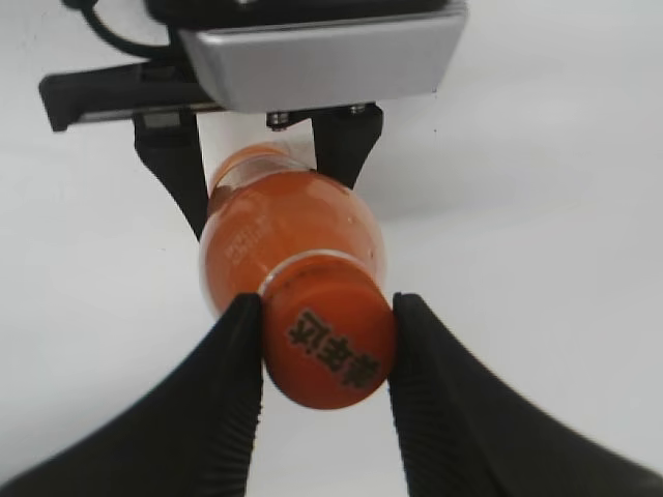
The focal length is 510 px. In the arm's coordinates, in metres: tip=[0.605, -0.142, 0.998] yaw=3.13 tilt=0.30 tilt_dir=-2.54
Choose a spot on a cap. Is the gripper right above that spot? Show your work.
Cap: pixel (329, 347)
Where the gripper would land: (328, 336)
Error right in the image ≈ -0.004 m
Error up in the image ≈ 0.005 m, ignoring height (the point only appears below the landing spot because of the viewpoint)
Image right, in the arm's axes = (cos(yaw), sin(yaw)) = (cos(3.13), sin(3.13)) = (-1.000, 0.012)
Image up, in the arm's axes = (-sin(yaw), cos(yaw)) = (-0.012, -1.000)
Move = error right * image right + error up * image up = -0.004 * (-1.000, 0.012) + 0.005 * (-0.012, -1.000) = (0.004, -0.005) m
Target = tip + move = (0.605, -0.142) + (0.004, -0.005) = (0.609, -0.147) m
Distance to move = sqrt(0.004^2 + (-0.005)^2) = 0.006 m
Lined up (within 0.02 m)? 0.006 < 0.02, so yes
